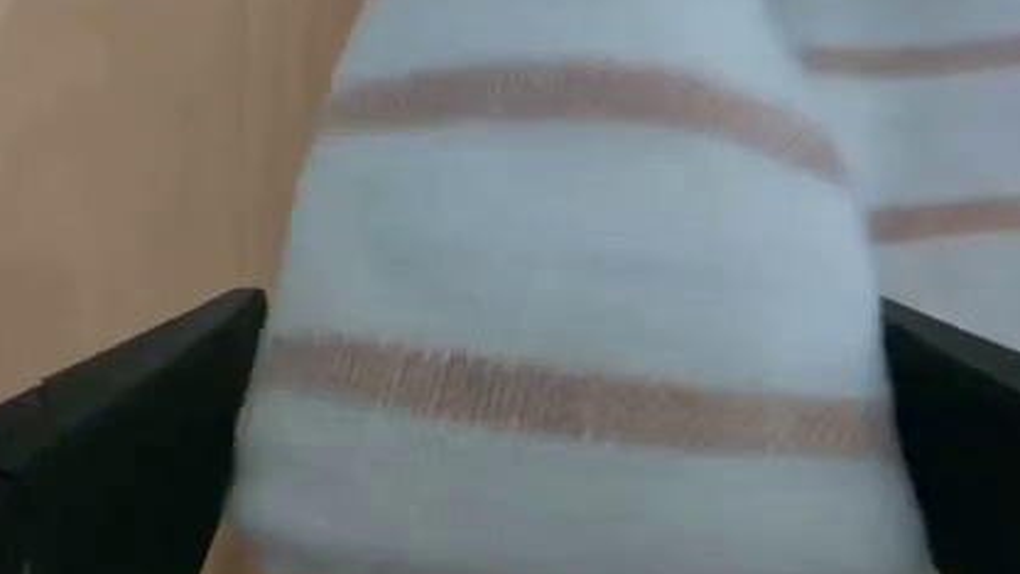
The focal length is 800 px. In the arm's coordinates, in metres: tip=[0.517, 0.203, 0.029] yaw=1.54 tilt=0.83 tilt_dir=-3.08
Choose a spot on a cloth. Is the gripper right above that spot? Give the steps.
Cloth: pixel (709, 118)
Spot straight below the gripper: (568, 320)
Offset right in the picture ≈ 0.016 m
Offset up in the picture ≈ 0.011 m
Picture right, in the arm's axes = (cos(yaw), sin(yaw)) = (cos(1.54), sin(1.54)) = (0.031, 1.000)
Picture up, in the arm's axes = (-sin(yaw), cos(yaw)) = (-1.000, 0.031)
Move = offset right · picture right + offset up · picture up = 0.016 · (0.031, 1.000) + 0.011 · (-1.000, 0.031) = (-0.011, 0.016) m
New position = tip + move = (0.517, 0.203) + (-0.011, 0.016) = (0.506, 0.219) m
Distance to move = √((-0.011)² + 0.016²) = 0.019 m
Lined up (within 0.02 m)? 0.019 < 0.02, so yes
